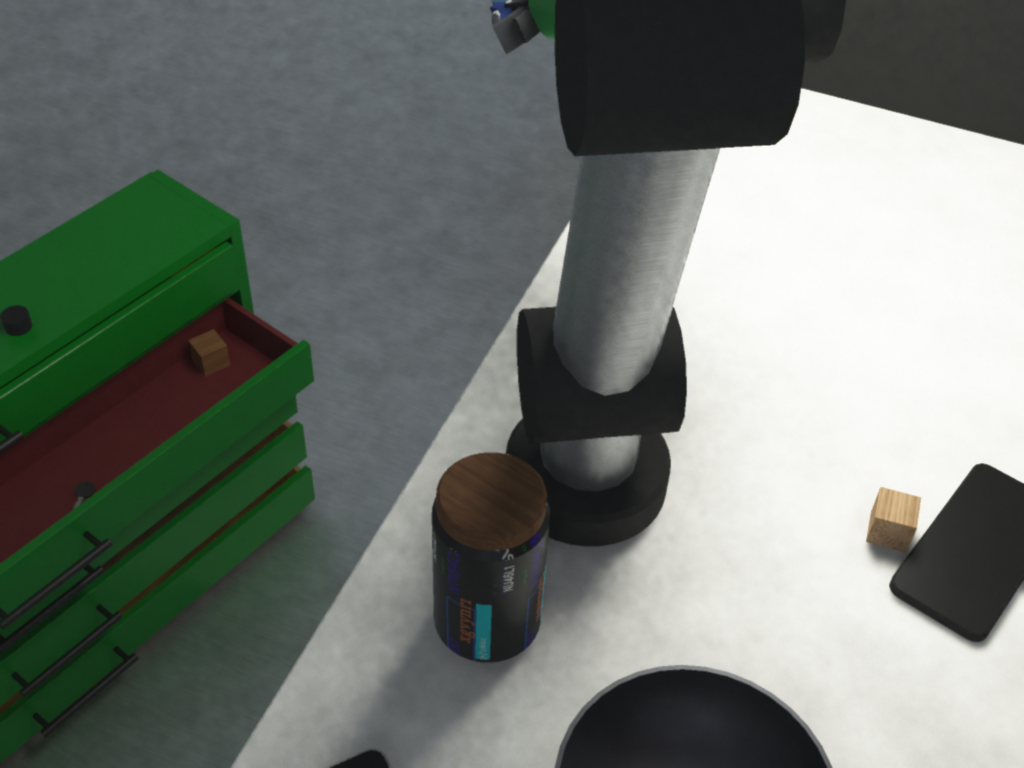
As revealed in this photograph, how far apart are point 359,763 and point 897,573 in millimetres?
389

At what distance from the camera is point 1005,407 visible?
102.1 cm

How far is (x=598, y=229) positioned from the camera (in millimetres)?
690

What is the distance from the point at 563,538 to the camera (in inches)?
35.79

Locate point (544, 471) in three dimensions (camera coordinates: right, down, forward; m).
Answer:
(0.023, 0.062, 0.916)

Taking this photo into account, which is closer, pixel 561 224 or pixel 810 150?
pixel 810 150

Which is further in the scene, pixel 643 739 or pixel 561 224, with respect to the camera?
pixel 561 224

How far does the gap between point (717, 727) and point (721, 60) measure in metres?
0.42

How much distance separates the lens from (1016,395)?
1.03 m

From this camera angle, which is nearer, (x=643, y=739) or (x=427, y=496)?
(x=643, y=739)

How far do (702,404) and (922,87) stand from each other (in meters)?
0.47

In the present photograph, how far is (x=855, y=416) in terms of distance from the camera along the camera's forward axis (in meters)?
1.01

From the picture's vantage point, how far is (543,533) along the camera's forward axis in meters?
0.78

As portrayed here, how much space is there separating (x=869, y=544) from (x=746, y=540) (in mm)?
88

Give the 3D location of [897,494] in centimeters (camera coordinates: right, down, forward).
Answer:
(27.3, 7.8, 92.0)

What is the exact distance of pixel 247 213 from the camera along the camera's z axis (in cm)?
243.5

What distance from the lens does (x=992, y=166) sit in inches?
48.63

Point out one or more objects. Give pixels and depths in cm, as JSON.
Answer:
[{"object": "jar", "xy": [489, 556], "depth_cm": 76.1}]
